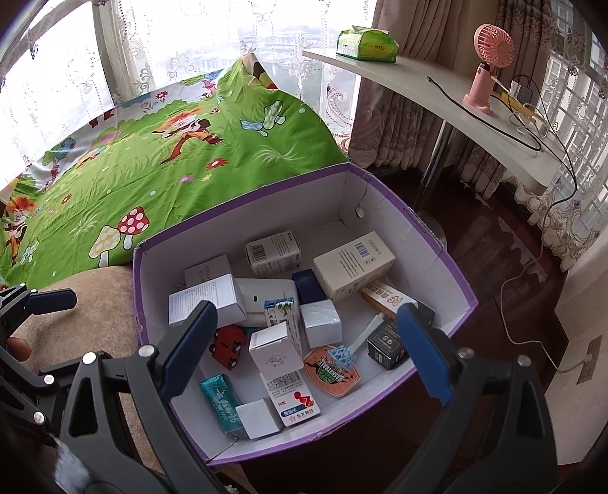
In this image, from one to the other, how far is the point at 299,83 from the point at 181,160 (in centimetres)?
57.8

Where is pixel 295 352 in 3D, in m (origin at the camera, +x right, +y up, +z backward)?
(-0.011, -0.108, -0.199)

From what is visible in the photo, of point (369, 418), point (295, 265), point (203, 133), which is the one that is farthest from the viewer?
point (369, 418)

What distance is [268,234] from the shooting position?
0.33 meters

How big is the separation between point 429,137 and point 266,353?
1.20 meters

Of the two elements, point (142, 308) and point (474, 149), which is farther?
point (474, 149)

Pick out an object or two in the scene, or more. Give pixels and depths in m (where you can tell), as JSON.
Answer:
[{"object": "green tissue pack", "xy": [367, 46], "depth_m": 0.402}, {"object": "dark wooden floor", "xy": [486, 243], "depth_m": 1.096}, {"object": "pink handheld fan", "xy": [488, 65]}, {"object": "purple-rimmed cardboard box", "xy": [384, 198], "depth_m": 0.281}, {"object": "white curved shelf", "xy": [437, 95], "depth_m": 0.307}]

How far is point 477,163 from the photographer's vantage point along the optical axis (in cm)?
103.5

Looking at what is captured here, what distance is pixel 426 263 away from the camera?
247 millimetres

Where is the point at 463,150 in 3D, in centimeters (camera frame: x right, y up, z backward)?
(92.8, 51.3, -109.9)

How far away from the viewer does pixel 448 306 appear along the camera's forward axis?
8.72 inches

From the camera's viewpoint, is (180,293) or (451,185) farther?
(451,185)

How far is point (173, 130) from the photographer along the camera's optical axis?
41.9 centimetres

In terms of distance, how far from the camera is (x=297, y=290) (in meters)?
0.29

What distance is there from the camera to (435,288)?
0.24m

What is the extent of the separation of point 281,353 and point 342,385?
0.09 metres

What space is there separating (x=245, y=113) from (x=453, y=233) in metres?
1.20

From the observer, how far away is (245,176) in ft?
0.97
